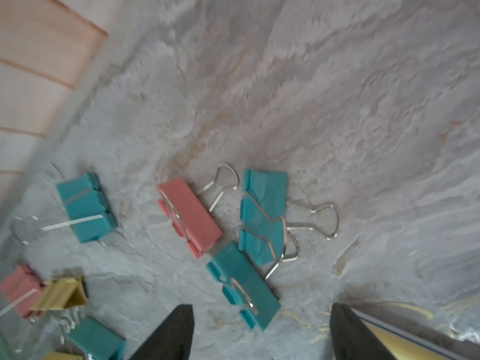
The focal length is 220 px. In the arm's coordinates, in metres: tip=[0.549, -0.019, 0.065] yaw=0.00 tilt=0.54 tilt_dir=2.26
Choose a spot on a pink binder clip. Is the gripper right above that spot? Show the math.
Pink binder clip: at (195, 226)
Where the gripper would land: (292, 270)
Offset right in the picture ~ -0.064 m
Offset up in the picture ~ 0.026 m
Picture right, in the arm's axes = (cos(yaw), sin(yaw)) = (cos(0.00), sin(0.00)) = (1.000, 0.000)
Picture up, in the arm's axes = (-sin(yaw), cos(yaw)) = (0.000, 1.000)
Move = offset right * picture right + offset up * picture up = -0.064 * (1.000, 0.000) + 0.026 * (0.000, 1.000) = (-0.064, 0.026) m
Goal = tip + move = (0.549, -0.019) + (-0.064, 0.026) = (0.485, 0.007) m
Distance to move = sqrt((-0.064)**2 + 0.026**2) = 0.069 m
Lined up (within 0.02 m)? 0.069 >= 0.02, so no
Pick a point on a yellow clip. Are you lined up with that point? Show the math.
Yellow clip: at (63, 295)
Where the gripper would land: (292, 270)
Offset right in the picture ~ -0.211 m
Offset up in the picture ~ -0.045 m
Picture right, in the arm's axes = (cos(yaw), sin(yaw)) = (cos(0.00), sin(0.00)) = (1.000, 0.000)
Picture up, in the arm's axes = (-sin(yaw), cos(yaw)) = (0.000, 1.000)
Move = offset right * picture right + offset up * picture up = -0.211 * (1.000, 0.000) + (-0.045) * (0.000, 1.000) = (-0.211, -0.045) m
Goal = tip + move = (0.549, -0.019) + (-0.211, -0.045) = (0.338, -0.064) m
Distance to move = sqrt((-0.211)**2 + (-0.045)**2) = 0.216 m
Lined up (within 0.02 m)? 0.216 >= 0.02, so no
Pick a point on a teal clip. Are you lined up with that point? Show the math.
Teal clip: at (91, 335)
Where the gripper would land: (292, 270)
Offset right in the picture ~ -0.183 m
Offset up in the picture ~ -0.078 m
Picture right, in the arm's axes = (cos(yaw), sin(yaw)) = (cos(0.00), sin(0.00)) = (1.000, 0.000)
Picture up, in the arm's axes = (-sin(yaw), cos(yaw)) = (0.000, 1.000)
Move = offset right * picture right + offset up * picture up = -0.183 * (1.000, 0.000) + (-0.078) * (0.000, 1.000) = (-0.183, -0.078) m
Goal = tip + move = (0.549, -0.019) + (-0.183, -0.078) = (0.366, -0.097) m
Distance to move = sqrt((-0.183)**2 + (-0.078)**2) = 0.199 m
Lined up (within 0.02 m)? 0.199 >= 0.02, so no
